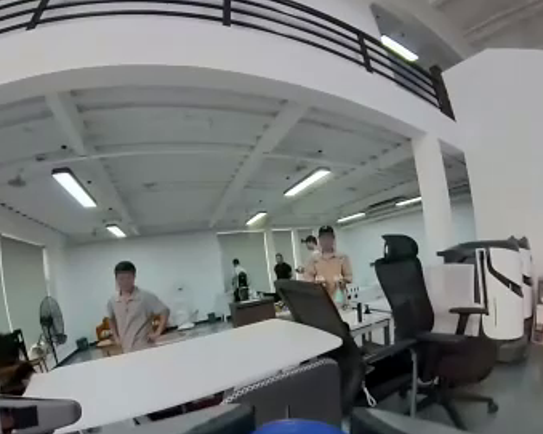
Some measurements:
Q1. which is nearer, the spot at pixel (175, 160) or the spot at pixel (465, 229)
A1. the spot at pixel (175, 160)

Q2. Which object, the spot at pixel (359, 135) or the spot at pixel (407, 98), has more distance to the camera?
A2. the spot at pixel (359, 135)

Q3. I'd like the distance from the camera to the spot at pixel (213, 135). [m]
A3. approx. 2.86m

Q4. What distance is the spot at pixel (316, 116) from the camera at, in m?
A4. approx. 2.72m

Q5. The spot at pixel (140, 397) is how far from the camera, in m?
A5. approx. 0.52m

